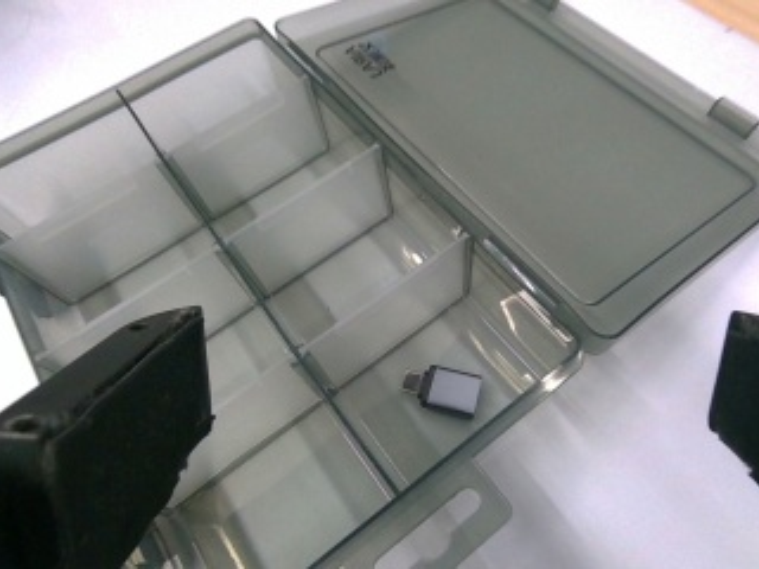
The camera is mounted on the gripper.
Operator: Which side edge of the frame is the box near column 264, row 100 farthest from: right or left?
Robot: right
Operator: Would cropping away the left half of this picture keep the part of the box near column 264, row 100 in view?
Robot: no
